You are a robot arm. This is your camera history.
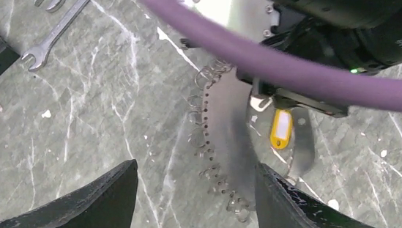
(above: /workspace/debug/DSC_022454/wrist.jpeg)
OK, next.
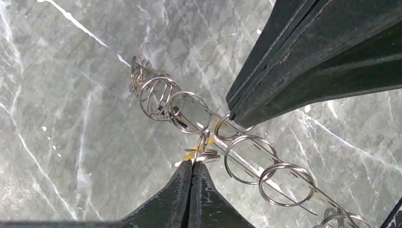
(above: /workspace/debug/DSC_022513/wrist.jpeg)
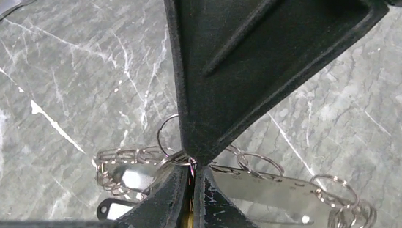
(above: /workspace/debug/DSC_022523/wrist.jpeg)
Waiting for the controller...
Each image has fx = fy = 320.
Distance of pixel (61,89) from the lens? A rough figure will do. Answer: 14 inches
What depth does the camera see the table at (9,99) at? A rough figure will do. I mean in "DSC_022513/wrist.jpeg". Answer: 12 inches
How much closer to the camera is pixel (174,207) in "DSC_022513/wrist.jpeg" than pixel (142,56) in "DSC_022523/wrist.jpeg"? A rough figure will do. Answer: 11 inches
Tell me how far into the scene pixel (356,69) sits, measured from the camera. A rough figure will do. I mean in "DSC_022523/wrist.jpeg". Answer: 12 inches
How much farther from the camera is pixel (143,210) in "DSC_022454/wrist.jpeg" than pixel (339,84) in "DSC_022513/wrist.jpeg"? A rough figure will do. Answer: 9 inches
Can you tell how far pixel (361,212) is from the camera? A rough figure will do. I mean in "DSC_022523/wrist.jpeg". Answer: 10 inches
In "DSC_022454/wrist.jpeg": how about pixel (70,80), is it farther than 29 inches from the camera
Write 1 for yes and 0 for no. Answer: 0
